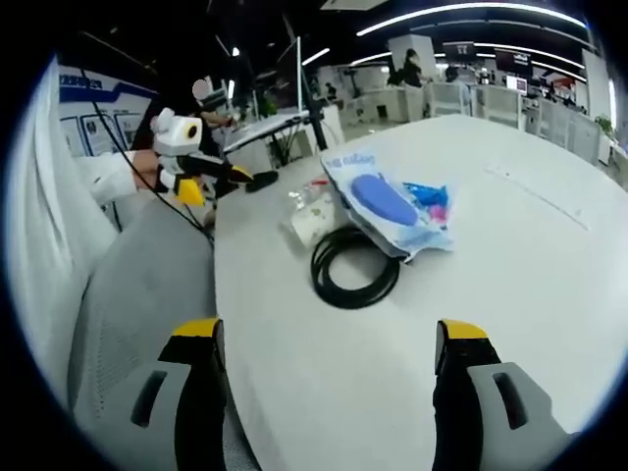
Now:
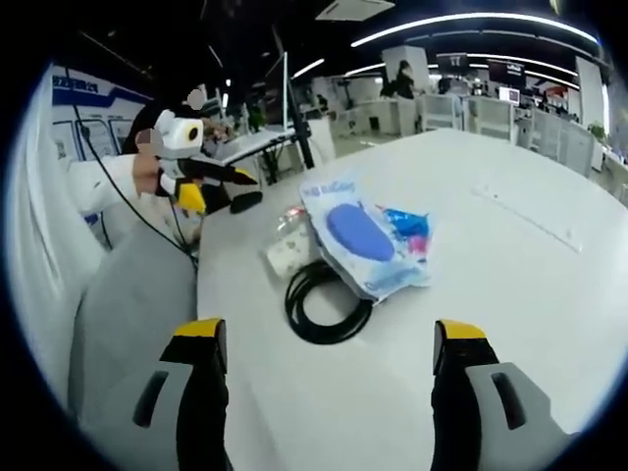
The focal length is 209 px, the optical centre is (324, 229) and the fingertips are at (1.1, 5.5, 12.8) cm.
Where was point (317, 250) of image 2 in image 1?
[344, 214]
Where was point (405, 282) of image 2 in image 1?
[432, 242]
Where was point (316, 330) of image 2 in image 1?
[343, 294]
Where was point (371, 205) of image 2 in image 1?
[391, 178]
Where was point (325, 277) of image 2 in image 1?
[350, 243]
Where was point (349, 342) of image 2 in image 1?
[378, 306]
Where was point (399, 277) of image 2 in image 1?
[425, 237]
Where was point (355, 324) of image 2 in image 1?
[383, 287]
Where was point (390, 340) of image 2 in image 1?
[417, 304]
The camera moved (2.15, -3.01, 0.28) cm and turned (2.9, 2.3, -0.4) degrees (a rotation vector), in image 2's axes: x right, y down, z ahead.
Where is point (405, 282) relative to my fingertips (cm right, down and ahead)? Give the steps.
Match in image 1: (432, 242)
Lens distortion: too large to triangulate
Depth by eye ≈ 20.3 cm
Right of the camera ≈ 8.5 cm
Down from the camera ≈ 5.6 cm
From the fingertips = (right, down, depth) − fingertips = (8.5, 5.6, 20.3) − (1.1, 5.5, 12.8) = (7.4, 0.1, 7.5) cm
Would the fingertips close on that exact spot? no
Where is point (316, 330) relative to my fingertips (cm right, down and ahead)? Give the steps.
Match in image 1: (343, 294)
Lens distortion: too large to triangulate
Depth by eye ≈ 21.2 cm
Right of the camera ≈ -0.9 cm
Down from the camera ≈ 11.2 cm
From the fingertips = (right, down, depth) − fingertips = (-0.9, 11.2, 21.2) − (1.1, 5.5, 12.8) = (-2.0, 5.7, 8.4) cm
Would the fingertips close on that exact spot? no
